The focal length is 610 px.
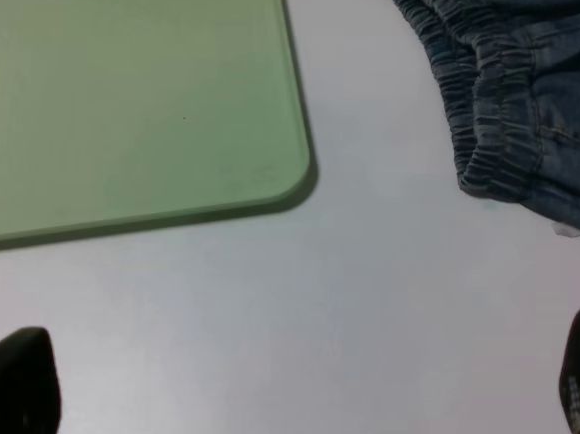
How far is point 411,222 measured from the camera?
1.207 ft

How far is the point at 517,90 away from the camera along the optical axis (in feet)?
1.167

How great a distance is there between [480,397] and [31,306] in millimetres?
253

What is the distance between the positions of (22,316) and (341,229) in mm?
192

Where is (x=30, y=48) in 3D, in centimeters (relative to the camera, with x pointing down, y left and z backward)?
(-12.3, 18.8, -44.1)

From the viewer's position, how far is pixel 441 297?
1.135ft

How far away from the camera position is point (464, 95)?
1.218 feet

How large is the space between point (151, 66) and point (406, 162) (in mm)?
190

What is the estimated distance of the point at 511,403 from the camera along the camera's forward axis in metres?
0.316

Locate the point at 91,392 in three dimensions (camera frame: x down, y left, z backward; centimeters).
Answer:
(9.5, 10.7, -33.0)

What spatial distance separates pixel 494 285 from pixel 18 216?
0.941 feet

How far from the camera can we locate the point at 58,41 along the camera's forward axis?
443 mm

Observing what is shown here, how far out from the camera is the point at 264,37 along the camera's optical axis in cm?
43.7

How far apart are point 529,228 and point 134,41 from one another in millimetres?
296

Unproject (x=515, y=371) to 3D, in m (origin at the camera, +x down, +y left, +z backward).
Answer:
(0.080, -0.117, -0.324)

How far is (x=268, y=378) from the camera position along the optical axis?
0.329 m

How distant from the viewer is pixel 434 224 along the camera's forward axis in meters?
0.367

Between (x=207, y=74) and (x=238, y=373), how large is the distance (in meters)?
0.208
